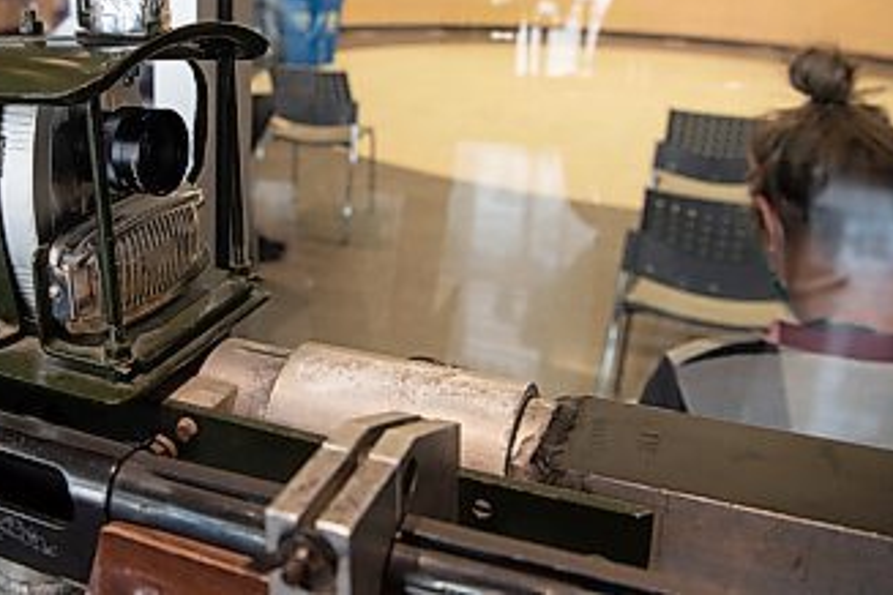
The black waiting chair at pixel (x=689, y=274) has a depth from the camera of 310 cm.
